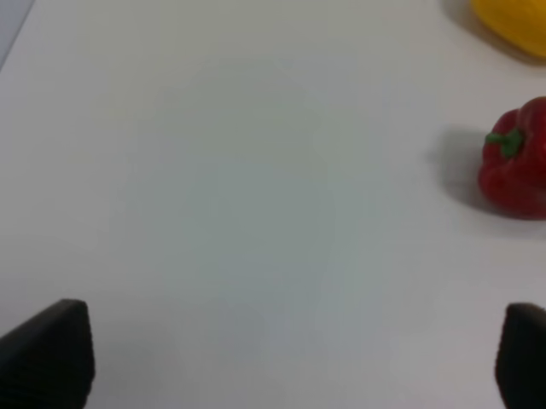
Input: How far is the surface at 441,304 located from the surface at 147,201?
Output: 209 mm
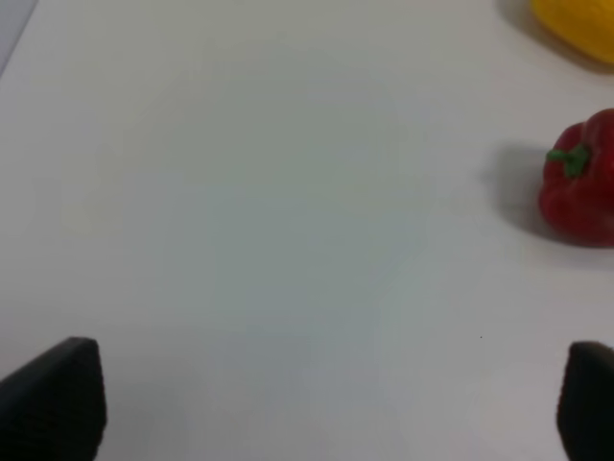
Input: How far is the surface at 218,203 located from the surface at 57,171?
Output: 99 mm
